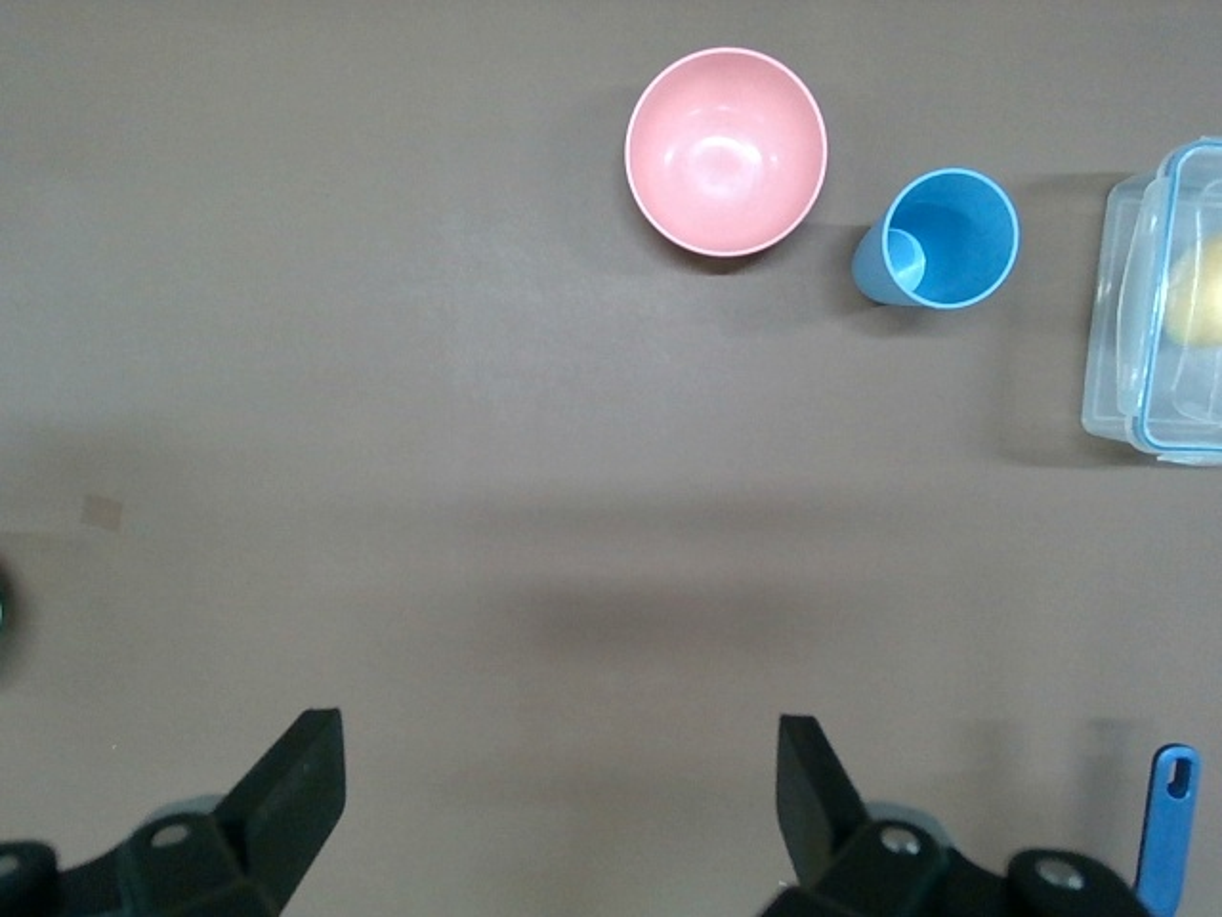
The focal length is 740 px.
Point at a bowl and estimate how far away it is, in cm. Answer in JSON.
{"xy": [728, 134], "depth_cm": 52.3}
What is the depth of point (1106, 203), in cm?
54.0
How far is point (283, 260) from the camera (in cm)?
54.9
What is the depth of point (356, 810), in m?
0.60
